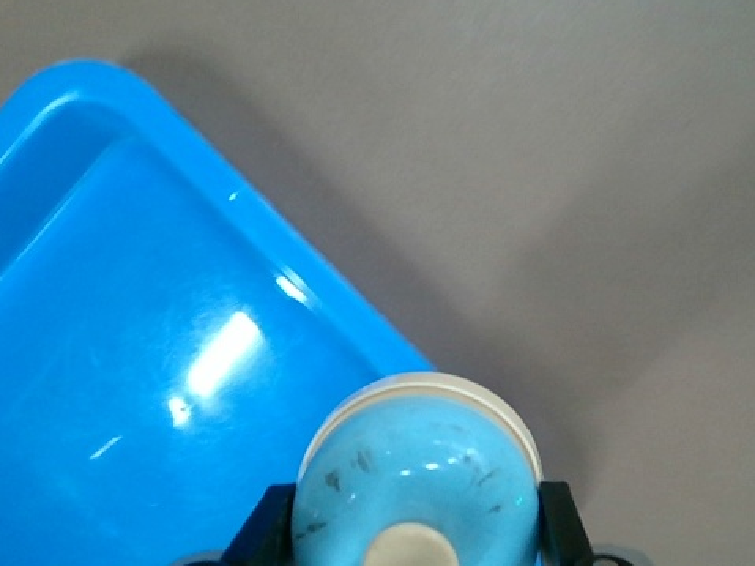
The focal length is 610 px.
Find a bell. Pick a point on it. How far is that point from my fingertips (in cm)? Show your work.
Where the fingertips would meet: pixel (417, 508), depth ≈ 16.4 cm
Bell: pixel (423, 497), depth ≈ 12.7 cm
Ahead = object depth − fingertip depth = 12.7 − 16.4 = -3.7 cm
Right of the fingertips ≈ 0.4 cm
Down from the fingertips ≈ -1.6 cm
Total distance = √(ahead² + right² + down²) = √((-3.7)² + 0.4² + (-1.6)²) = 4.1 cm
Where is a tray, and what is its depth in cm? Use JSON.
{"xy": [109, 316], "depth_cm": 25.4}
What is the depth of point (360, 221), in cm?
24.8
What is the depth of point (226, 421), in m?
0.259
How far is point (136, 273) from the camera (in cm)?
25.1
